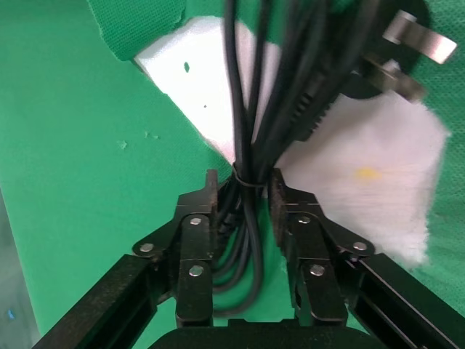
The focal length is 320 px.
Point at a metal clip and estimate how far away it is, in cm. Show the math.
Position in the image: (405, 32)
Opposite edges: (390, 23), (452, 53)
Size in pixels = √((452 − 390)² + (53 − 23)²) = 69 px
True size ≈ 2.6 cm
Depth = focal length × true size ÷ size in pixels = 320 × 2.6 ÷ 69 = 12.1 cm
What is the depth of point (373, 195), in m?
0.161
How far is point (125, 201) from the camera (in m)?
0.247
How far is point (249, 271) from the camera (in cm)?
20.5
